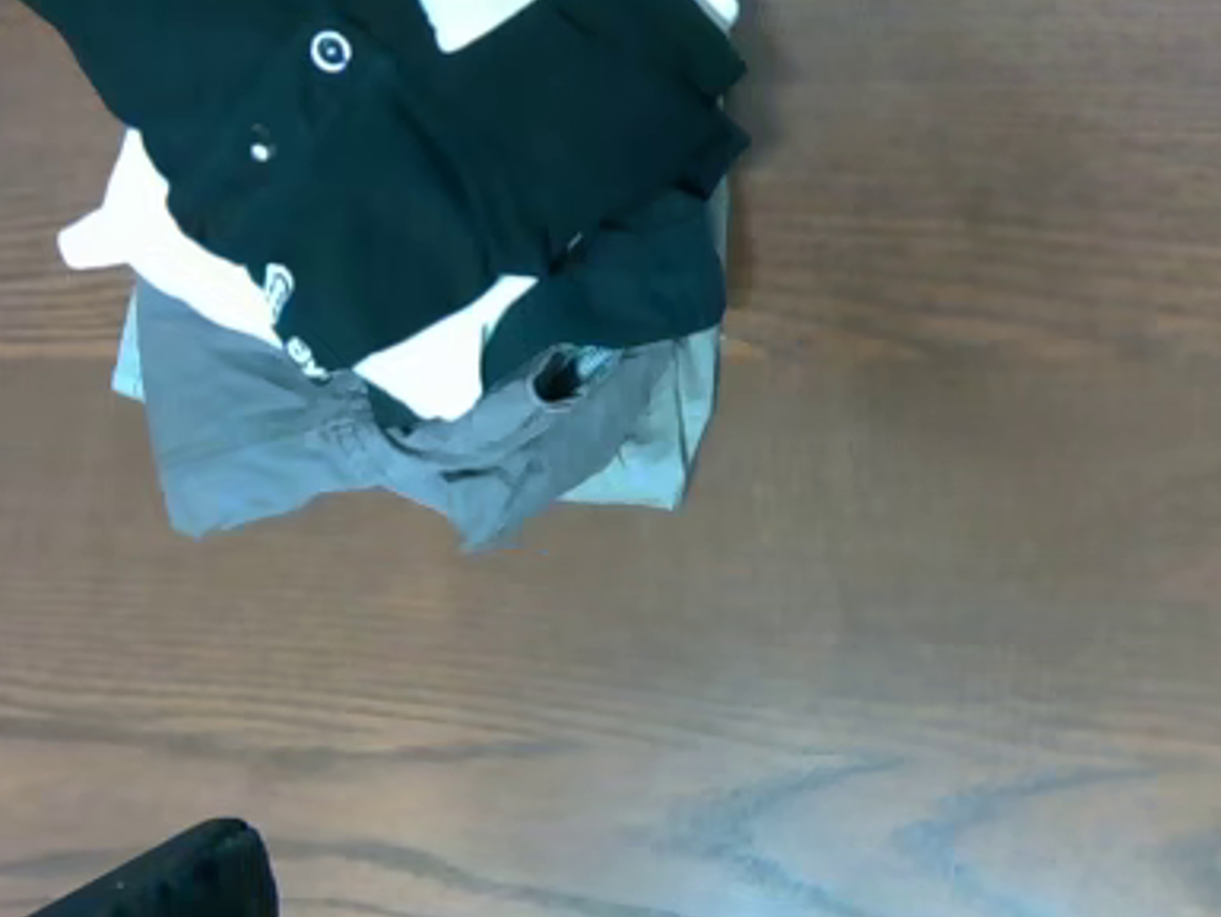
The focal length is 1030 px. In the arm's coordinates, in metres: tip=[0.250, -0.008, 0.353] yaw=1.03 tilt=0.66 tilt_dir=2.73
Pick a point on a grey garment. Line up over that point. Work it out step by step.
Grey garment: pixel (267, 439)
Spot straight below the gripper: (835, 747)
Gap right in the image ~ -0.237 m
Gap up in the image ~ 0.127 m
Image right, in the arm's axes = (cos(yaw), sin(yaw)) = (cos(1.03), sin(1.03)) = (0.515, 0.857)
Image up, in the arm's axes = (-sin(yaw), cos(yaw)) = (-0.857, 0.515)
Move = gap right * image right + gap up * image up = -0.237 * (0.515, 0.857) + 0.127 * (-0.857, 0.515) = (-0.231, -0.138) m
Target = tip + move = (0.250, -0.008) + (-0.231, -0.138) = (0.019, -0.146) m
Length of the move = sqrt((-0.231)**2 + (-0.138)**2) = 0.269 m
Lined up already (within 0.02 m)? 0.269 >= 0.02, so no
